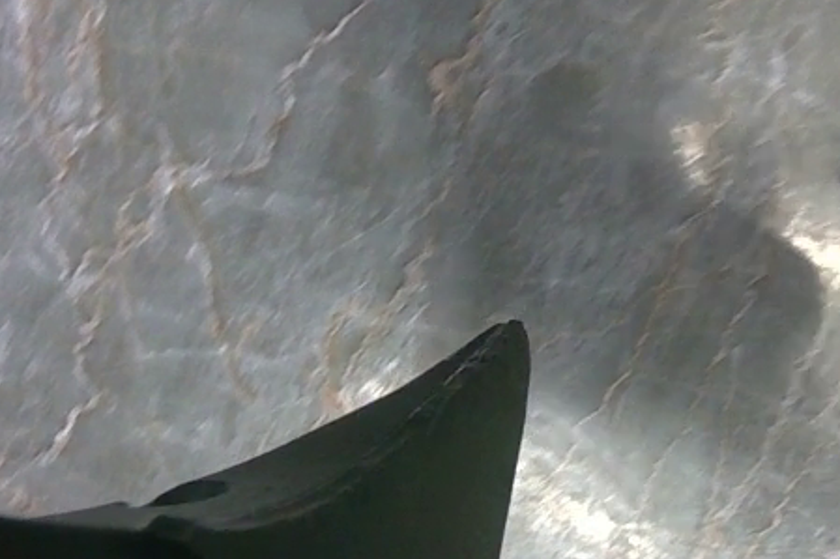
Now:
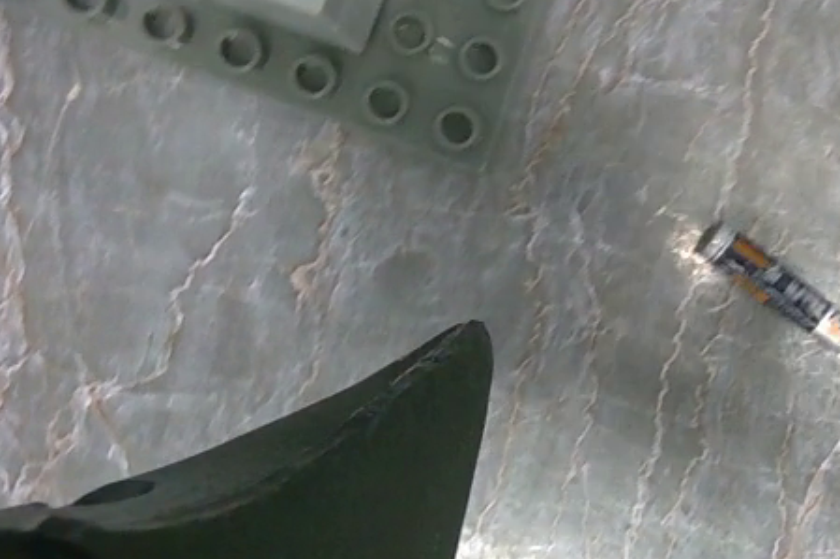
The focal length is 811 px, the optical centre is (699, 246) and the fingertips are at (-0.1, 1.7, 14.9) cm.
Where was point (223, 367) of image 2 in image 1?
[336, 170]
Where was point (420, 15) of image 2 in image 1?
out of view
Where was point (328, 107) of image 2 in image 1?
out of view
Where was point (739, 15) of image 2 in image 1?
out of view
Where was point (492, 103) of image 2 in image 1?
out of view
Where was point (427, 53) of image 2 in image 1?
out of view
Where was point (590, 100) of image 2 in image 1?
out of view
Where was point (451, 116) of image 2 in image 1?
out of view
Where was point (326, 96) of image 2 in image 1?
out of view
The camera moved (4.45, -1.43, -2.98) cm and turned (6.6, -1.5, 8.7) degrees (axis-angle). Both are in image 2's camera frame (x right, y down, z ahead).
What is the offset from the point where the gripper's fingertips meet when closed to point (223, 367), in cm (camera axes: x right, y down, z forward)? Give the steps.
In image 1: (336, 170)
Lens distortion: small
With the camera's turn undone = (336, 170) rotated by (-6.6, 1.5, -8.7) degrees = (361, 317)
Disparity in x = 361 - 223 = 138 px
Pixels from centre = 361 - 699 = -338 px
Depth = (focal length * move right - pixels from centre * move ahead) / disparity = (811 * 4.45 - (-338) * (-2.98)) / 138 = (3608.95 - 1007.24) / 138 = 2601.71 / 138 = 18.9 cm
Right of the camera = (x - centre x) * depth / focal length = (223 - 699) * 18.9 / 811 = -11.1 cm
Down from the camera = (y - centre y) * depth / focal length = (367 - 246) * 18.9 / 811 = 2.8 cm
Offset = (right, down, depth) - fingertips = (-11.1, 2.8, 18.9) - (-0.1, 1.7, 14.9) = (-11.0, 1.1, 4.0) cm
Between the fingers? no
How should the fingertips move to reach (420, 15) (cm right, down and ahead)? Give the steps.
In image 1: out of view, so can't triangulate
Depth: about 17.2 cm
Right of the camera = (x - centre x) * depth / focal length = (420 - 699) * 17.2 / 811 = -5.9 cm
Down from the camera = (y - centre y) * depth / focal length = (15 - 246) * 17.2 / 811 = -4.9 cm
Offset = (right, down, depth) - fingertips = (-5.9, -4.9, 17.2) - (-0.1, 1.7, 14.9) = (-5.8, -6.6, 2.3) cm
Between the fingers? no
